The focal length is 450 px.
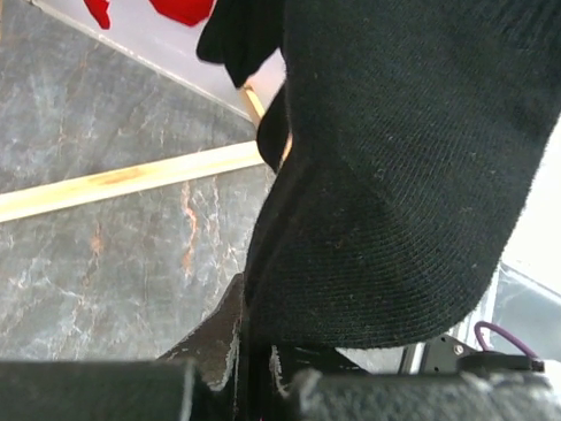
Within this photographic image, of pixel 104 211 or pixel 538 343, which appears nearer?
pixel 104 211

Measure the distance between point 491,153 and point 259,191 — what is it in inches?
19.46

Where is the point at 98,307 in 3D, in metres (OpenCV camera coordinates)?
(-0.188, 0.100, 0.452)

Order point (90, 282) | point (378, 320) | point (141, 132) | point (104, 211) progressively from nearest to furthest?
point (378, 320) → point (90, 282) → point (104, 211) → point (141, 132)

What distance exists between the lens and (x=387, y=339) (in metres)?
0.086

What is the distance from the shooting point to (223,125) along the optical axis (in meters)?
0.625

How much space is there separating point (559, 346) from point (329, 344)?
25.82 inches

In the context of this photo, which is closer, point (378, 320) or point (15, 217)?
point (378, 320)

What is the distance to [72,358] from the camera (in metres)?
0.421

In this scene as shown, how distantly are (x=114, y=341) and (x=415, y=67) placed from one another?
0.424 m

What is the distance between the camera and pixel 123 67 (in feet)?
2.056

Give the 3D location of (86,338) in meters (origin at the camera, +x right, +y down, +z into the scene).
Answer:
(-0.193, 0.127, 0.434)

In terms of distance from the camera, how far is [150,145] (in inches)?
22.54

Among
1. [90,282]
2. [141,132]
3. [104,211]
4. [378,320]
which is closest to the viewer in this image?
[378,320]

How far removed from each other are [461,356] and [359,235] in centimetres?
51.6

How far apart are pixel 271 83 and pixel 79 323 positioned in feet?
1.307

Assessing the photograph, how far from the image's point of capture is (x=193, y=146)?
59.1 cm

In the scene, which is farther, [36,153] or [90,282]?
[36,153]

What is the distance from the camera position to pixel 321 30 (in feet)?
0.354

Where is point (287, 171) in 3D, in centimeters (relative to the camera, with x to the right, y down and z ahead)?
(0.2, -0.9, 10.6)

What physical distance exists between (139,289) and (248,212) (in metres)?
0.165

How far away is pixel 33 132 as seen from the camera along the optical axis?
0.531 meters

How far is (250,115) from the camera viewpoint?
2.111 feet
